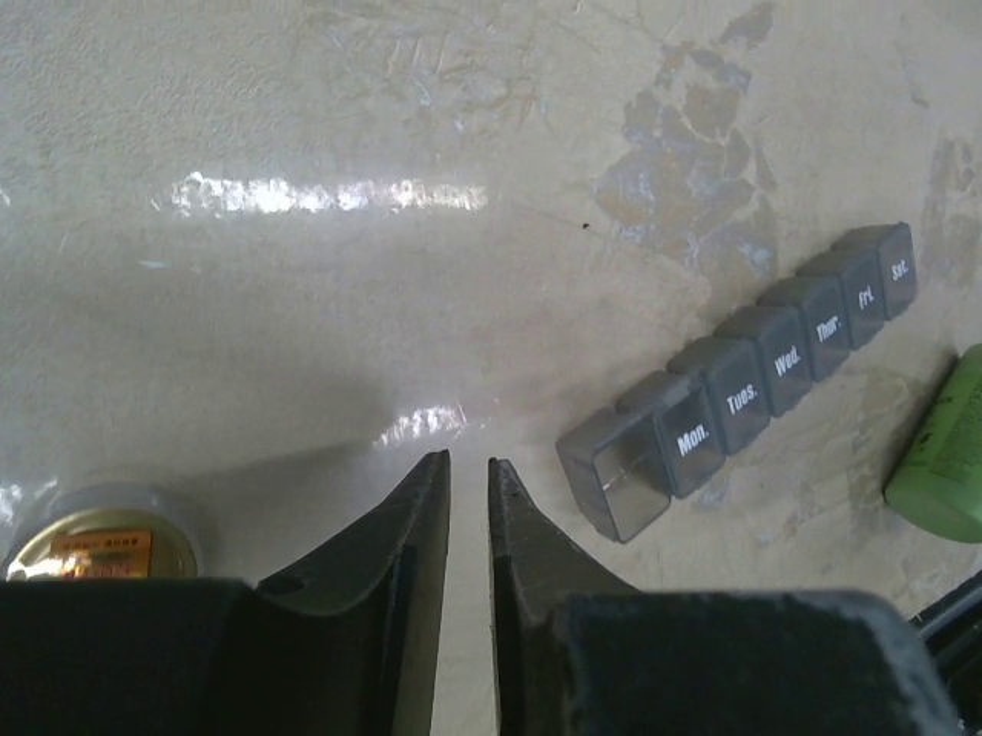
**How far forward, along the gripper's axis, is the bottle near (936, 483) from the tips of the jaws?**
0.079 m

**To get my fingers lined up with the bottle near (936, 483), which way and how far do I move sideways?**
right: 0.235 m

